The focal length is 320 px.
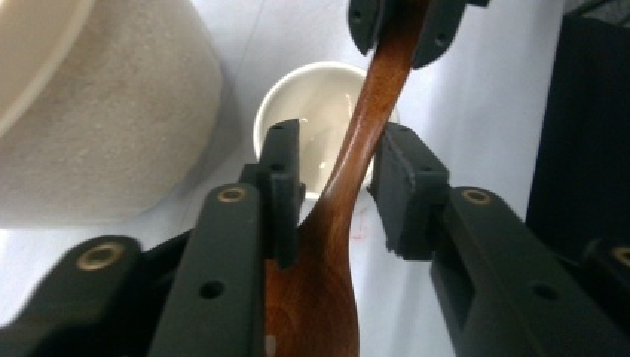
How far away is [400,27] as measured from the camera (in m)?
0.10

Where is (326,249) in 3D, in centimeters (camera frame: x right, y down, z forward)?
(0.3, 1.9, 8.9)

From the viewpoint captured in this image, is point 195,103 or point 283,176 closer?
point 283,176

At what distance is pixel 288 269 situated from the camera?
0.288ft

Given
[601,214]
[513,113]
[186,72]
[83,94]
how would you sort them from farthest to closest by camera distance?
[601,214]
[513,113]
[186,72]
[83,94]

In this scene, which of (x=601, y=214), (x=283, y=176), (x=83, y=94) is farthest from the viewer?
(x=601, y=214)

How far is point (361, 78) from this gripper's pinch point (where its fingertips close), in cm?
5.4

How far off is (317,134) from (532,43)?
148mm

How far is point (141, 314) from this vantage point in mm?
62

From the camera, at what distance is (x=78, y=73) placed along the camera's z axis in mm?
110

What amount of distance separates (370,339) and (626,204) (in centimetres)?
20.2

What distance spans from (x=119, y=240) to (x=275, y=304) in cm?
4.2

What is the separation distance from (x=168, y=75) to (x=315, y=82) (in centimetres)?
7.0

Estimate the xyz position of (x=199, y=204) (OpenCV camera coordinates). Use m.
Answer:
(-0.078, 0.017, 0.219)

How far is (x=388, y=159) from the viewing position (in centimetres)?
9.7

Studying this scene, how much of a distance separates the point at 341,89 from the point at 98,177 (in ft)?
0.39

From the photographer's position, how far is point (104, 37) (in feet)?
0.38

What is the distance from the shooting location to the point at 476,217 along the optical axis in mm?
70

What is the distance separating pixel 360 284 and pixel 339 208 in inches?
4.13

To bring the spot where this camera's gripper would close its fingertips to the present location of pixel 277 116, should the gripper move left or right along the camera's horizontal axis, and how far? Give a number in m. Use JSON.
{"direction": "left", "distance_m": 0.023}

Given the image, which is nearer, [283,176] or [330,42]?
[283,176]

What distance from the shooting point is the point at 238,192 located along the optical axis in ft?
0.26

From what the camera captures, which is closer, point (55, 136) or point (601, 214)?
point (55, 136)

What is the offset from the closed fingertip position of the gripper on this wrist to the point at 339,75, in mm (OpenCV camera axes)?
(6, -42, 37)

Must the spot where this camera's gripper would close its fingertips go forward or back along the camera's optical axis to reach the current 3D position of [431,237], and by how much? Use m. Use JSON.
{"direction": "back", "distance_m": 0.023}

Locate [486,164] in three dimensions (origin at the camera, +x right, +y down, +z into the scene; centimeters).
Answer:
(10.1, -0.8, 18.9)

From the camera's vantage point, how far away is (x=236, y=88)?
0.762 ft
